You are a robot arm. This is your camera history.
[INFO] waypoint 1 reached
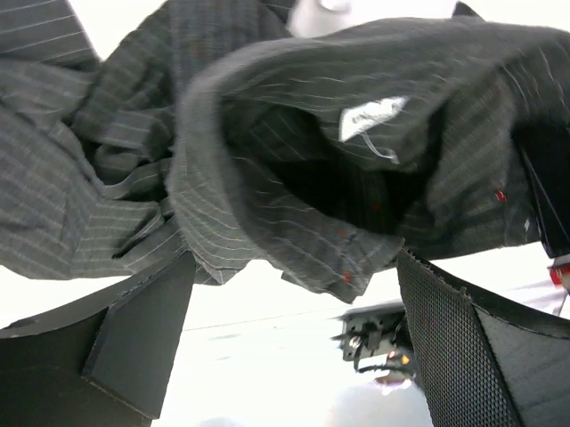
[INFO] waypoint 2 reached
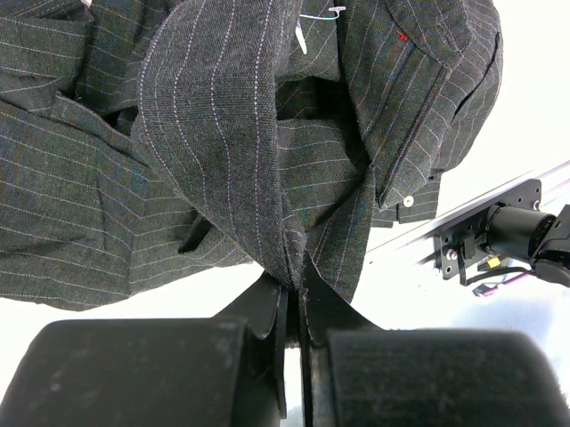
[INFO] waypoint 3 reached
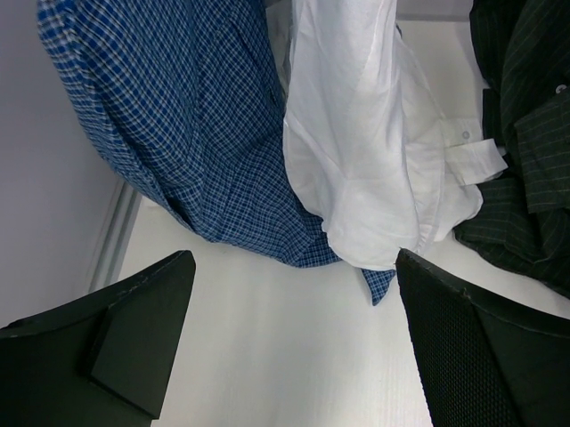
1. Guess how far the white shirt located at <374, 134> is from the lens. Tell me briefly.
I'd estimate 17.5 centimeters.
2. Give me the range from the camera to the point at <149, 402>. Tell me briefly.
Approximately 10.6 centimeters.
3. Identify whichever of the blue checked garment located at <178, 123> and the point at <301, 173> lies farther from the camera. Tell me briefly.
The point at <301, 173> is further away.
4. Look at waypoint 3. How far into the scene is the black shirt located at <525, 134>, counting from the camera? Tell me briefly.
Close to 37.6 centimeters.
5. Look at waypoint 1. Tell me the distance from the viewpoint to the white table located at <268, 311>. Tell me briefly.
About 39.9 centimeters from the camera.
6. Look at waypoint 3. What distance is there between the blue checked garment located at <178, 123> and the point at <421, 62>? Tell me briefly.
Approximately 46.8 centimeters.
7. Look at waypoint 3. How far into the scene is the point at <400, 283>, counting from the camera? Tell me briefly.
I'd say 14.5 centimeters.
